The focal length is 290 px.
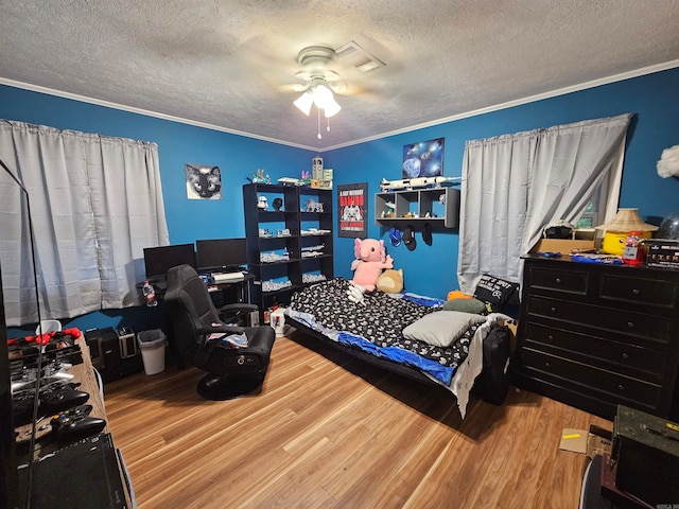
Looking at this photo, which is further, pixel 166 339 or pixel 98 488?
pixel 166 339

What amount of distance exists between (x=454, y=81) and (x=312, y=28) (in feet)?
4.10

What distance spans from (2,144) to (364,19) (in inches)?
112

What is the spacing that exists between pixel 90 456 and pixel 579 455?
2.44 meters

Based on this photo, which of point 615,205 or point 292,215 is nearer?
point 615,205

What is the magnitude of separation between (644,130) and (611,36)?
90 cm

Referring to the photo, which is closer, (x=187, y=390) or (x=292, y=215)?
(x=187, y=390)

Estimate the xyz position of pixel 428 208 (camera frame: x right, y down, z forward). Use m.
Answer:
(1.05, -0.55, 3.42)

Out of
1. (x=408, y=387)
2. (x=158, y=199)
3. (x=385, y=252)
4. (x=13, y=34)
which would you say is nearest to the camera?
(x=13, y=34)

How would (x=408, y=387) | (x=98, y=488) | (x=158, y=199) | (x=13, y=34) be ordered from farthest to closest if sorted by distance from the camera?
(x=158, y=199)
(x=408, y=387)
(x=13, y=34)
(x=98, y=488)

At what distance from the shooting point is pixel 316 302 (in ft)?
10.9

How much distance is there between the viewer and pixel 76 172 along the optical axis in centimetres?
253

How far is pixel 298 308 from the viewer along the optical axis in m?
3.30

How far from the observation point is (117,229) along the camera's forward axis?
2771 mm

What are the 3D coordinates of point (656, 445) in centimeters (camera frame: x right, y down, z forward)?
(111, 67, 102)

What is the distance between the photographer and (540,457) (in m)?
1.73

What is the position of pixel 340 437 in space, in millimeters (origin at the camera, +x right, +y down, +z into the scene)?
(4, 1212, 1915)

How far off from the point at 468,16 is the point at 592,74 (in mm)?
1395

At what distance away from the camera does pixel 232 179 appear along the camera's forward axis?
142 inches

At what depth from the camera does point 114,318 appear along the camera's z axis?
2.86 m

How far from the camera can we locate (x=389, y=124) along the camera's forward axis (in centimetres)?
336

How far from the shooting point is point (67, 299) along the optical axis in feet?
8.25

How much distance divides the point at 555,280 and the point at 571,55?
153cm
